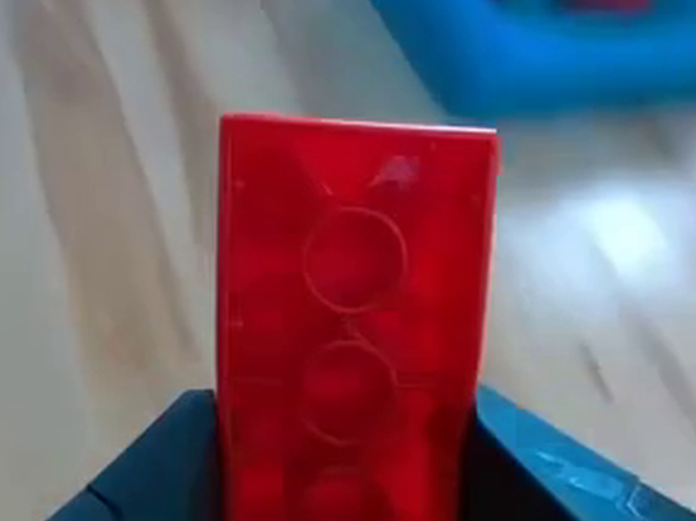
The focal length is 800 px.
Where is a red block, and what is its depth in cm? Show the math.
Location: (356, 208)
Opposite edges: (220, 376), (473, 386)
Span in the image = √((473 − 220)² + (386 − 376)²) = 253 px
Real span ≈ 2.9 cm
Depth = focal length × real span / span in the image = 800 × 2.9 / 253 = 9.2 cm
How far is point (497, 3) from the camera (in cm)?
47.3
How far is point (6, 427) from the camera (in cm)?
25.6
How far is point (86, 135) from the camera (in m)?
0.33
